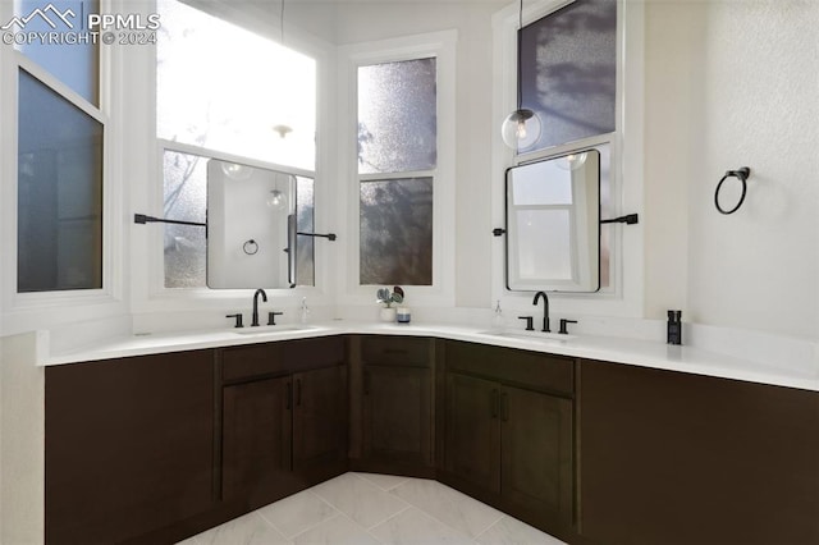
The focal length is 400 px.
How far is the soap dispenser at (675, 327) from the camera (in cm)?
195.2
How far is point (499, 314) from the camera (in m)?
2.641
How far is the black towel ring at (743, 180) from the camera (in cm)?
162.5
